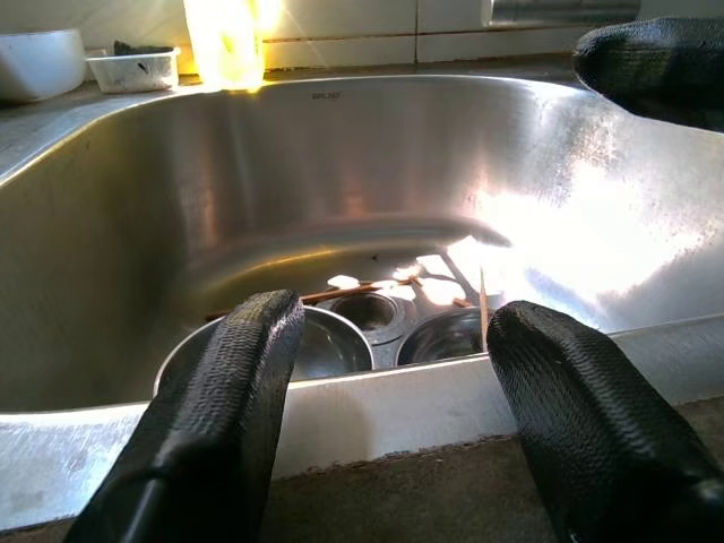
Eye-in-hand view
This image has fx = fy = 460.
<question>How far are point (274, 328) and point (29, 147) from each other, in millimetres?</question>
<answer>Around 327 millimetres.</answer>
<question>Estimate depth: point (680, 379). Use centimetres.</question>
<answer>Around 10.4 centimetres.</answer>
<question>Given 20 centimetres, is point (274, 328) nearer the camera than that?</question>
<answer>Yes.</answer>
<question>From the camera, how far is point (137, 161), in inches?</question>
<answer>Around 16.4 inches.</answer>
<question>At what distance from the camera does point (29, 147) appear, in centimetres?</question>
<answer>Around 31.3 centimetres.</answer>
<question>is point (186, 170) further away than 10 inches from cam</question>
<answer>Yes.</answer>
